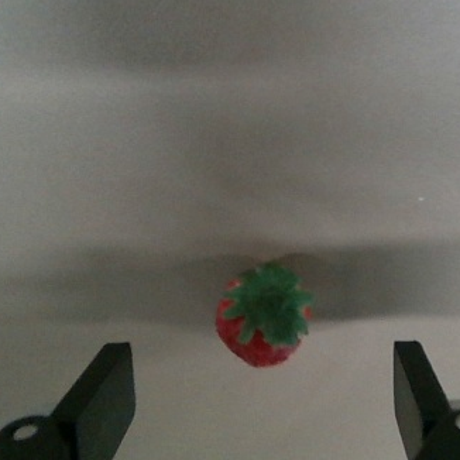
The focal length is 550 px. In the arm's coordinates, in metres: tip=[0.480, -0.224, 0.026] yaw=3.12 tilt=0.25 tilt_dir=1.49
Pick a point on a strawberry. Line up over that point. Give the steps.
Strawberry: at (263, 313)
Spot straight below the gripper: (267, 321)
Error right in the image ~ -0.001 m
Error up in the image ~ 0.002 m
Image right, in the arm's axes = (cos(yaw), sin(yaw)) = (cos(3.12), sin(3.12)) = (-1.000, 0.022)
Image up, in the arm's axes = (-sin(yaw), cos(yaw)) = (-0.022, -1.000)
Move = error right * image right + error up * image up = -0.001 * (-1.000, 0.022) + 0.002 * (-0.022, -1.000) = (0.001, -0.002) m
Goal = tip + move = (0.480, -0.224) + (0.001, -0.002) = (0.481, -0.226) m
Distance to move = sqrt(0.001**2 + (-0.002)**2) = 0.002 m
Already lined up (within 0.02 m)? 0.002 < 0.02, so yes
